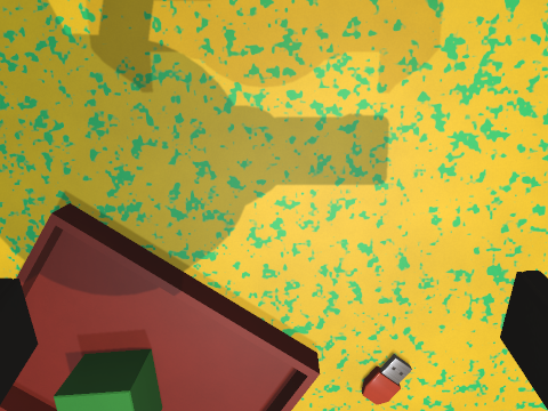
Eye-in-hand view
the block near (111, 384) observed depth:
233 mm.
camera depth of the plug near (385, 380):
260 mm.
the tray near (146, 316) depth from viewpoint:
259 mm.
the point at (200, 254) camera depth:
252 mm.
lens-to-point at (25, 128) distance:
237 mm.
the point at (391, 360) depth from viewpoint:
260 mm.
